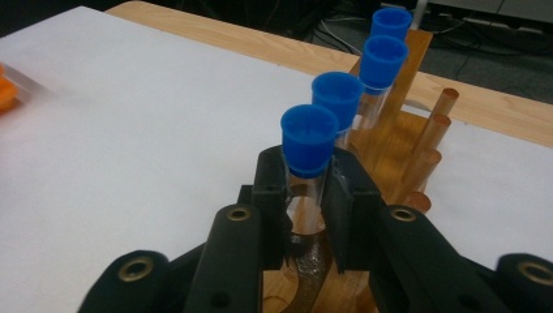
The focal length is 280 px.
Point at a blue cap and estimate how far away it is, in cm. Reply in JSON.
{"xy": [308, 121], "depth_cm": 7.0}
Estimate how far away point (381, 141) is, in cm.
11.6
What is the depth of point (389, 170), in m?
0.205
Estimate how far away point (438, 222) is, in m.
0.192
